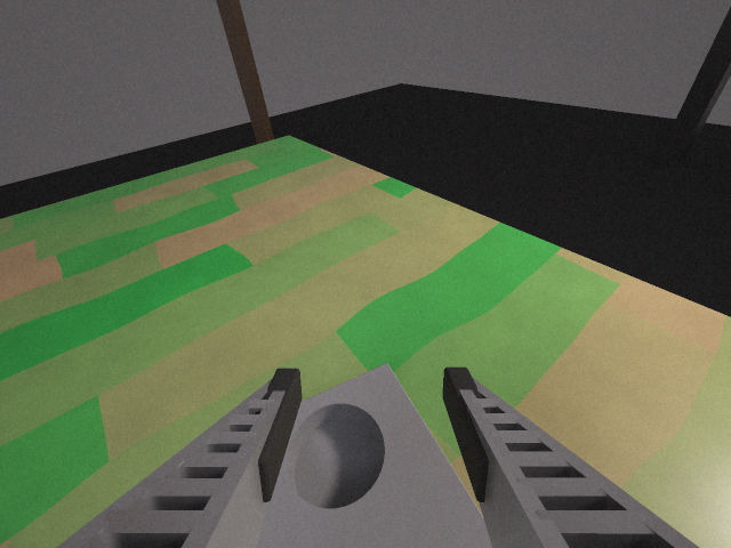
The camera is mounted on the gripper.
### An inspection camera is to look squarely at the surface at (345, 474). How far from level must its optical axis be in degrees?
90

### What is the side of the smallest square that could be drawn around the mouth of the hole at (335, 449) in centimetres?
4.8

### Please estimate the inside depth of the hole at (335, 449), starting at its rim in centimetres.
1.8

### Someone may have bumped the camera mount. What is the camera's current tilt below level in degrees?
39

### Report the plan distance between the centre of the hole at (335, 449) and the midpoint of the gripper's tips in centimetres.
2.6

